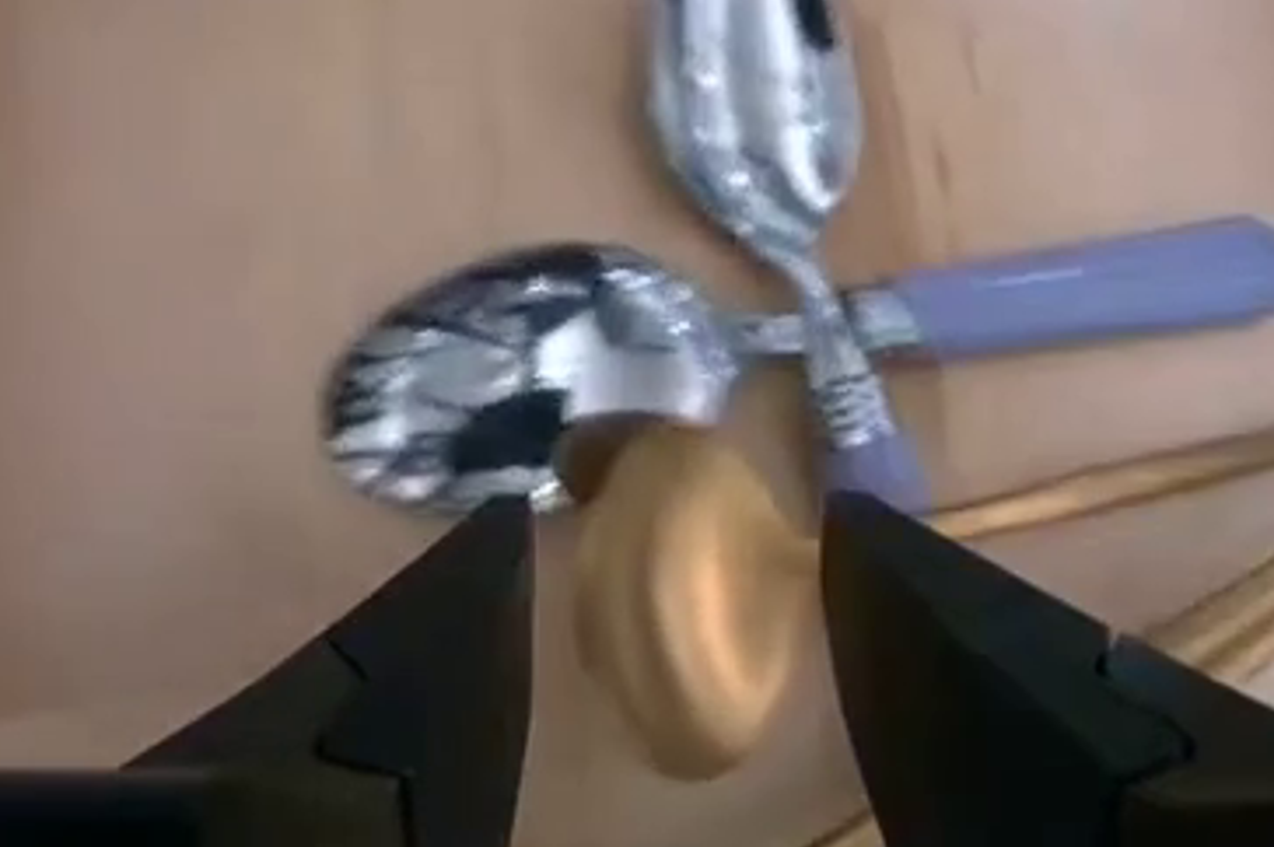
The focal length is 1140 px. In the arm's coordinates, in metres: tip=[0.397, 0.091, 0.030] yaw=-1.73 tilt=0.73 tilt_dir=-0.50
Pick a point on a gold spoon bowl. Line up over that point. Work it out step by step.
Gold spoon bowl: pixel (680, 593)
Going straight down, the gripper lands at: (626, 560)
Error right in the picture ≈ 0.006 m
Error up in the picture ≈ -0.003 m
Picture right, in the arm's axes = (cos(yaw), sin(yaw)) = (cos(-1.73), sin(-1.73)) = (-0.159, -0.987)
Picture up, in the arm's axes = (-sin(yaw), cos(yaw)) = (0.987, -0.159)
Move = error right × picture right + error up × picture up = 0.006 × (-0.159, -0.987) + (-0.003) × (0.987, -0.159) = (-0.004, -0.005) m
New position = tip + move = (0.397, 0.091) + (-0.004, -0.005) = (0.393, 0.086) m
Distance to move = √((-0.004)² + (-0.005)²) = 0.006 m
Lined up before the move (within 0.02 m)? 0.006 < 0.02, so yes
